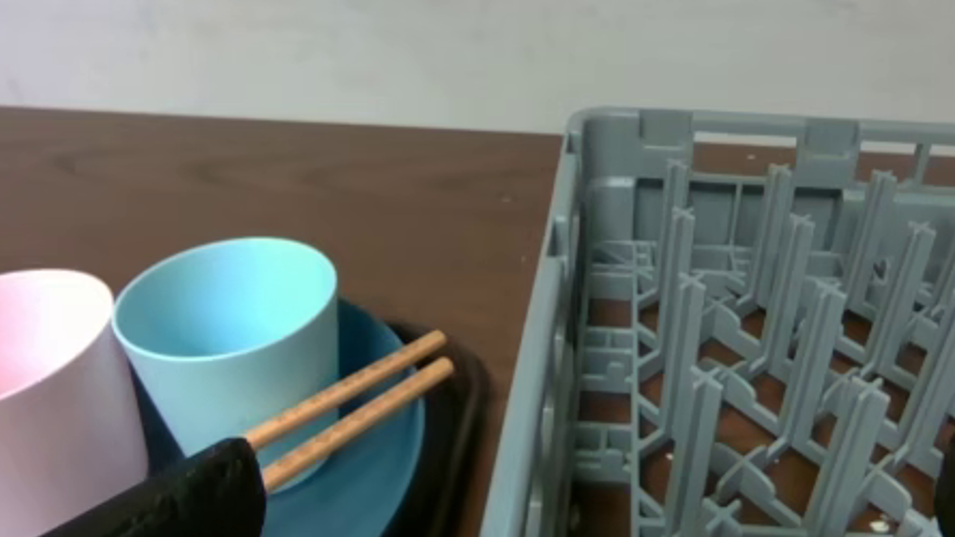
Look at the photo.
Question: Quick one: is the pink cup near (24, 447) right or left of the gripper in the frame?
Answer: Left

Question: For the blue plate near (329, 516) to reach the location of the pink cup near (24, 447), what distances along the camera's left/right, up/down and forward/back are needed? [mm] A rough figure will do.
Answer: 79 millimeters left / 42 millimeters up / 52 millimeters back

